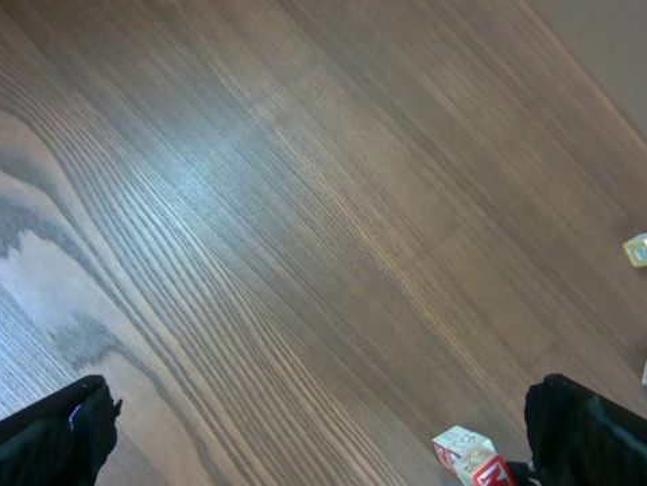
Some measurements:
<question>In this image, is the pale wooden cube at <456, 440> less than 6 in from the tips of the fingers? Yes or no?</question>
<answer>No.</answer>
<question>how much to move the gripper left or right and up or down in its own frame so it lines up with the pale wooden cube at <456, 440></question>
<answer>Right 4.7 in and down 10.4 in.</answer>
